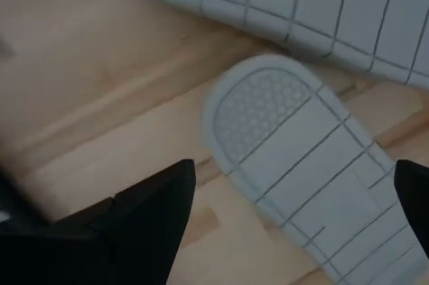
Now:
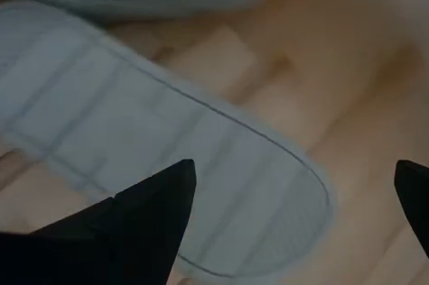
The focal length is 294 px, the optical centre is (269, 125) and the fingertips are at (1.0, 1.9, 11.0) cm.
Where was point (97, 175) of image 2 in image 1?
[316, 237]
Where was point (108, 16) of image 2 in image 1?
[324, 61]
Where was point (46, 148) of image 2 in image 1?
[287, 217]
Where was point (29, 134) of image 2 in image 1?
[276, 204]
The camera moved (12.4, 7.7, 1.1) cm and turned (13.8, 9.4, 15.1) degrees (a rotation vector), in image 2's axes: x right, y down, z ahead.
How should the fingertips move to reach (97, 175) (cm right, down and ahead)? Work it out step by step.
Same point in image 1: (316, 237)
Lens distortion: small
Without the rotation = (316, 237) rotated by (-13.8, -9.4, -15.1) degrees = (311, 311)
Shift in x = 311 - 97 = 214 px
Pixels from centre = 311 - 269 = 42 px
Depth = (focal length · move right - pixels from centre · move ahead) / shift = (294 · 12.4 - 42 · 1.1) / 214 = (3645.6 - 46.2) / 214 = 3599.4 / 214 = 16.8 cm
Right of the camera ≈ -10.0 cm
Down from the camera ≈ 2.9 cm
From the fingertips = (right, down, depth) - fingertips = (-10.0, 2.9, 16.8) - (1.0, 1.9, 11.0) = (-11.0, 1.0, 5.8) cm
Between the fingers? no
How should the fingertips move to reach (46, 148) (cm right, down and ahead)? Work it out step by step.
Same point in image 1: (287, 217)
Lens distortion: small
Without the rotation = (287, 217) rotated by (-13.8, -9.4, -15.1) degrees = (274, 299)
Shift in x = 274 - 46 = 228 px
Pixels from centre = 274 - 269 = 5 px
Depth = (focal length · move right - pixels from centre · move ahead) / shift = (294 · 12.4 - 5 · 1.1) / 228 = (3645.6 - 5.5) / 228 = 3640.1 / 228 = 16.0 cm
Right of the camera ≈ -12.3 cm
Down from the camera ≈ 1.3 cm
From the fingertips = (right, down, depth) - fingertips = (-12.3, 1.3, 16.0) - (1.0, 1.9, 11.0) = (-13.3, -0.6, 5.0) cm
Between the fingers? no
